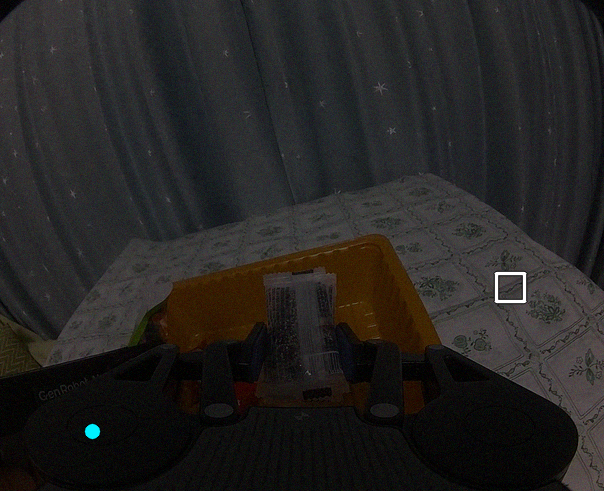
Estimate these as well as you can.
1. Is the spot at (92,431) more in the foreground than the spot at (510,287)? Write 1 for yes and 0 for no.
1
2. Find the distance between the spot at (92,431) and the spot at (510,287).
35.3 cm
